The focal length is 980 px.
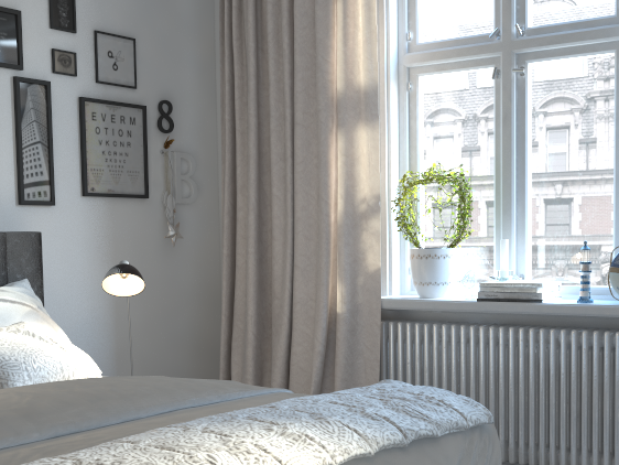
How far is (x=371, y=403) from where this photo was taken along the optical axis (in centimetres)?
236

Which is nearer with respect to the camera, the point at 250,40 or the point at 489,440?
the point at 489,440

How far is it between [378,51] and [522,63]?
65cm

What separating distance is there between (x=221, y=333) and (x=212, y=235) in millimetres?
608

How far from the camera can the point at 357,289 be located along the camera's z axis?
163 inches

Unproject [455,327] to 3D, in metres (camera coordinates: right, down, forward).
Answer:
(0.59, 0.39, 3.93)

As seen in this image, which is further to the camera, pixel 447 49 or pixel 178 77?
pixel 178 77

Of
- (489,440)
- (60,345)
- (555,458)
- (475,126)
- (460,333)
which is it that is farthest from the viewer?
(475,126)

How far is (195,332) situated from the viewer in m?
4.76

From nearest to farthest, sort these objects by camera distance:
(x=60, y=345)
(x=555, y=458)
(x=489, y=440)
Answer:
1. (x=489, y=440)
2. (x=60, y=345)
3. (x=555, y=458)

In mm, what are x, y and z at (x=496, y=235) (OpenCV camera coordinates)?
(785, 11, 4085)

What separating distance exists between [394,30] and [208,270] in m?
1.47

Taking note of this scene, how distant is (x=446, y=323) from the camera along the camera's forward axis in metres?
3.98

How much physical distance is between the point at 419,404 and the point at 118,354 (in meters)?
2.26

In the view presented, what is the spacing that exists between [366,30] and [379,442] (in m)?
2.35

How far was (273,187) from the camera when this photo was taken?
4.36 metres

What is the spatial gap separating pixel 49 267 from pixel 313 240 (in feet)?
3.62

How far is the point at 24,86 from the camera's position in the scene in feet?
13.2

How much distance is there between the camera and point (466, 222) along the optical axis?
13.3 ft

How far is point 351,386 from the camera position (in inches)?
163

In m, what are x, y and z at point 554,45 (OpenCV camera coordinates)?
(0.97, -0.74, 3.91)

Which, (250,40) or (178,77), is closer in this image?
(250,40)

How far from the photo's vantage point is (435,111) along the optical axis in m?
4.30
